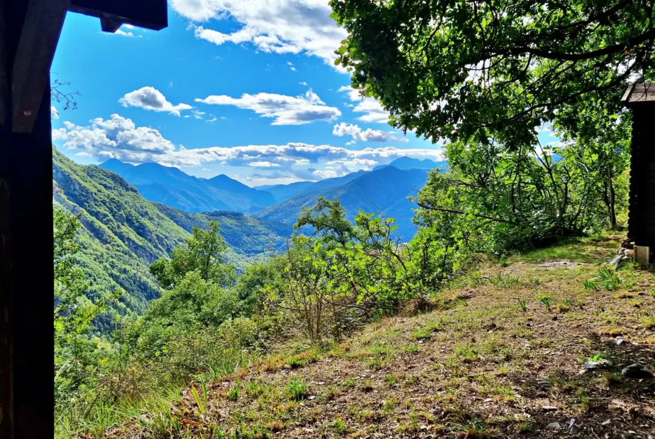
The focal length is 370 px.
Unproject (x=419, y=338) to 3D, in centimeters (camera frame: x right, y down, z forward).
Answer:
(137, 178, 553)

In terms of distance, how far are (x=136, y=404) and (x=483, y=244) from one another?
10.9m

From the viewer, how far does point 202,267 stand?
3458 centimetres

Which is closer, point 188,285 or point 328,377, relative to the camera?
point 328,377

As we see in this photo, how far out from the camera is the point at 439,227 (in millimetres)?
12247

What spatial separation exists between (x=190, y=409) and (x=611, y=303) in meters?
5.87

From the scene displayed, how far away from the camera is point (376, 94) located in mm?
4276

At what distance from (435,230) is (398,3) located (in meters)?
5.59

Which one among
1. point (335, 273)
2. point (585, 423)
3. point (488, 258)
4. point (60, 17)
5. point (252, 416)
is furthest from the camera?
point (488, 258)

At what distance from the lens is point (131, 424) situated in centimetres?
355

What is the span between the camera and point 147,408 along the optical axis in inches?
149

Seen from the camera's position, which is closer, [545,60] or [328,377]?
[328,377]

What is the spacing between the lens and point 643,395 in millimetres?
2962

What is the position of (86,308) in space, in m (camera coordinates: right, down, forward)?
(-11.96, 4.40, 18.53)

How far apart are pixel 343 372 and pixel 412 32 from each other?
4092mm

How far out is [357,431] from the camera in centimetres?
318

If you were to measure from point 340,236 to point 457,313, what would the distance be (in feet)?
66.6

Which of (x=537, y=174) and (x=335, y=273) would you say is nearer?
(x=335, y=273)

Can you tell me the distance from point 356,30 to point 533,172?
33.5ft

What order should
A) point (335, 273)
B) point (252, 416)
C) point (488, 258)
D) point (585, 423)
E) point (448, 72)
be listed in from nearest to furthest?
point (585, 423)
point (252, 416)
point (448, 72)
point (335, 273)
point (488, 258)

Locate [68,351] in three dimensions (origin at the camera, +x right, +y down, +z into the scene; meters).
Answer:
(-12.40, 6.33, 17.95)

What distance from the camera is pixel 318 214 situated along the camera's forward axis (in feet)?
95.1

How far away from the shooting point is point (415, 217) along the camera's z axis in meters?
14.8
